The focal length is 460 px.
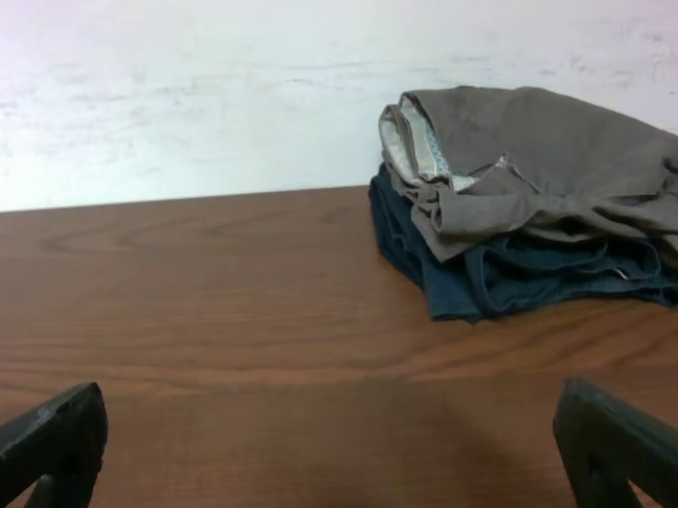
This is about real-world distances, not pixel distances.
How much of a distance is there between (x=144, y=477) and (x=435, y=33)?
20.55 inches

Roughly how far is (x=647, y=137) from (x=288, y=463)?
0.42 meters

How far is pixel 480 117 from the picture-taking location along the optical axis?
1.540ft

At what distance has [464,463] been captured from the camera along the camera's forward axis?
26.8 centimetres

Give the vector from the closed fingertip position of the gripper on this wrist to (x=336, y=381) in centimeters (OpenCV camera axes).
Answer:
(0.1, 5.6, 23.1)

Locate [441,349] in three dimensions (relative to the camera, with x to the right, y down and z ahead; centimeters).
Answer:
(7.7, 7.2, 34.9)

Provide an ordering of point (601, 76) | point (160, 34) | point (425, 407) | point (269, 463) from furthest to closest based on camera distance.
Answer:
point (601, 76) > point (160, 34) > point (425, 407) > point (269, 463)

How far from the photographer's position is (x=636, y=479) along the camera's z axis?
2.88 inches

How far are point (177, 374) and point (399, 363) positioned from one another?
0.543 ft

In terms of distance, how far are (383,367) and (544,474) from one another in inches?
4.74

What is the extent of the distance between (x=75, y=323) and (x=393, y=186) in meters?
0.33

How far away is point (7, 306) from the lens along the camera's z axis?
427 mm

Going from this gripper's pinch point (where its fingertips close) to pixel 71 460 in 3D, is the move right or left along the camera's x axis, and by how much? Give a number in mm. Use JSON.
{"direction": "left", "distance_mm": 47}

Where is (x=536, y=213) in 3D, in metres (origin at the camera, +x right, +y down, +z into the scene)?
(0.133, -0.027, 0.312)

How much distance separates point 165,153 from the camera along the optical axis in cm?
59.2

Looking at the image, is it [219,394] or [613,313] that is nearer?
[219,394]

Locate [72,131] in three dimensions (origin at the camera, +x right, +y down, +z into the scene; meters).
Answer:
(-0.341, -0.157, 0.573)

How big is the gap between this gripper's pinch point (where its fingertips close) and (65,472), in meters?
0.05

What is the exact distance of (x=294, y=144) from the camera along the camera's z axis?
1.945 ft

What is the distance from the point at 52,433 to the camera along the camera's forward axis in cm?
7.7

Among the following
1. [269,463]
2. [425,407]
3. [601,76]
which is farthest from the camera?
[601,76]

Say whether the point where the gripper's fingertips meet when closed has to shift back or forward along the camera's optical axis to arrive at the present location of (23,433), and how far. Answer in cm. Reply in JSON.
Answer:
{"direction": "back", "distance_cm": 2.5}

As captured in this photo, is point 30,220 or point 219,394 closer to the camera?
point 219,394

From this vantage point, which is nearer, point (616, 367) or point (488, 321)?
point (616, 367)

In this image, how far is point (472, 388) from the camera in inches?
12.39

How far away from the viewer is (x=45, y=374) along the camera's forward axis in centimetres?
34.7

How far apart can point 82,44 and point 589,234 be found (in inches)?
22.26
